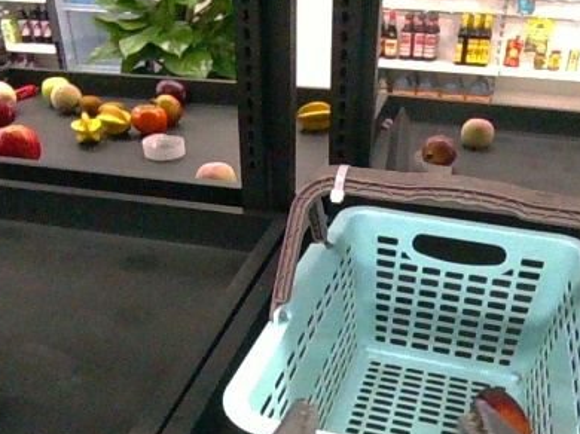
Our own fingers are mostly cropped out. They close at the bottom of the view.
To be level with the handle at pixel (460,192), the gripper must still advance 14.4 inches.
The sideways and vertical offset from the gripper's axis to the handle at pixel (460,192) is 3.6 inches right and 3.7 inches down.
